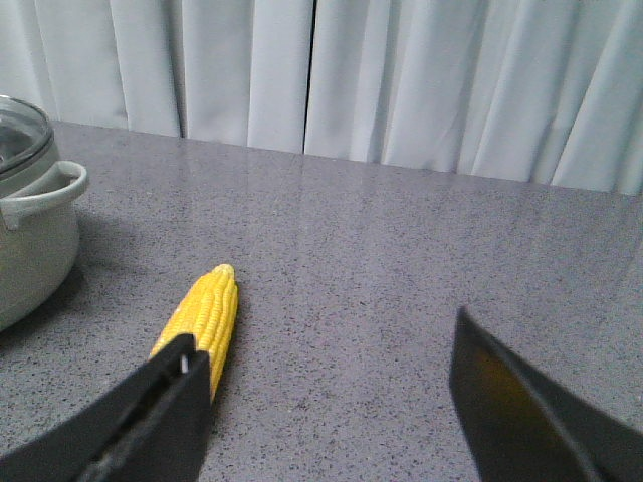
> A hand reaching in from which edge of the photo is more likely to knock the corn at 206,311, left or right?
left
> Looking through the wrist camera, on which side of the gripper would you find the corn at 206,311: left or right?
left
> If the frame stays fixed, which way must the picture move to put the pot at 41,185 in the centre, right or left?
right
